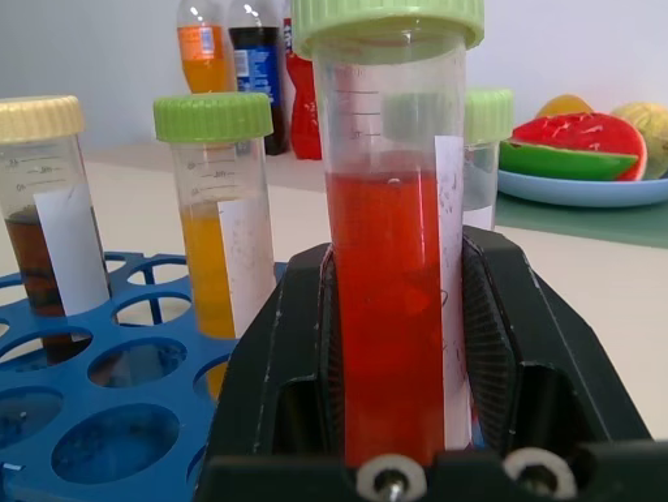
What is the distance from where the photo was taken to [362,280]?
8.9 centimetres

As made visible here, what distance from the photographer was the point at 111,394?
13.5 centimetres

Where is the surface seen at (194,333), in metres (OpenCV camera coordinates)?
(-0.045, 0.026, 0.168)

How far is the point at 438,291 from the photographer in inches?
3.51

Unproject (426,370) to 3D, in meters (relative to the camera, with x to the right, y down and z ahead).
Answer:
(0.016, 0.021, 0.091)

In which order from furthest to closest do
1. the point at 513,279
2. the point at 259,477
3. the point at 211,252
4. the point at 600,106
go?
the point at 600,106
the point at 211,252
the point at 513,279
the point at 259,477

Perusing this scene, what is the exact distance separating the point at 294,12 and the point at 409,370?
6.3 centimetres

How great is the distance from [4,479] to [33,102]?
0.108m

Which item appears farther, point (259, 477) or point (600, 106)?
point (600, 106)

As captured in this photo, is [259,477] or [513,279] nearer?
[259,477]

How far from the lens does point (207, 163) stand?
149mm

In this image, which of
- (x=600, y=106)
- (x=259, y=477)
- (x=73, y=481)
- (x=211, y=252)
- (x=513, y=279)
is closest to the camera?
(x=259, y=477)

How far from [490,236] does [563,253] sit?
0.914 ft

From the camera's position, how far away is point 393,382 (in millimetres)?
91

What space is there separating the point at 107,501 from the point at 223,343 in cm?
6.3

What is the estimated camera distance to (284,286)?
0.280ft

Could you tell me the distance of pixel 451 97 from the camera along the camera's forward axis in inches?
3.27

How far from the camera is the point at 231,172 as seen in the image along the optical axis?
14.8 centimetres

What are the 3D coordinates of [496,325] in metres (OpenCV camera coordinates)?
(0.022, 0.010, 0.070)

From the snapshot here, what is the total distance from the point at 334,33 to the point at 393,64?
10 millimetres

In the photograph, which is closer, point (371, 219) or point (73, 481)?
point (371, 219)

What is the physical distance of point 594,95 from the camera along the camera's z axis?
1.765 ft

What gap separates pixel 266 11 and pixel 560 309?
0.692m
